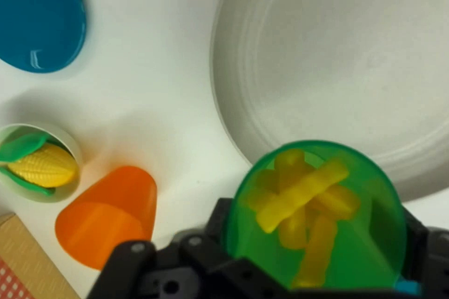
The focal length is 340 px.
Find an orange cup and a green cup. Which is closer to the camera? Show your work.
Orange cup: at (107, 214), depth: about 27.6 cm
Green cup: at (356, 264), depth: about 15.0 cm
Comparison: 15.0 < 27.6
Answer: green cup
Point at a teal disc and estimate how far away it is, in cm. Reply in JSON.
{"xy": [30, 37], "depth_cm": 27.4}
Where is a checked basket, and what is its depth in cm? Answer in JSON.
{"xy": [30, 274], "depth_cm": 37.1}
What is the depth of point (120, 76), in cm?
29.2
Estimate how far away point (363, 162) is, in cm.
15.1
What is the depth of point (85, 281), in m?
0.427
